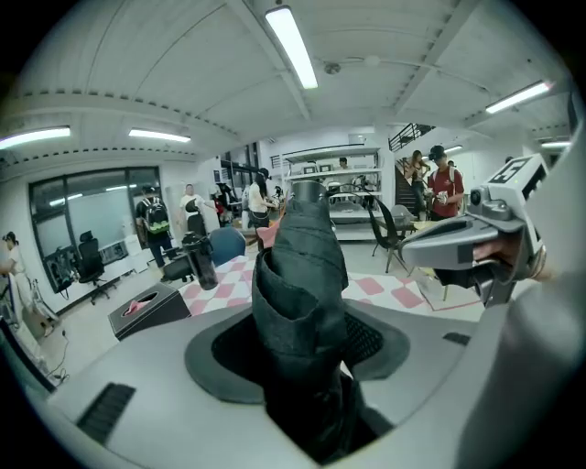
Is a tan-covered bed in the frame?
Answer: No
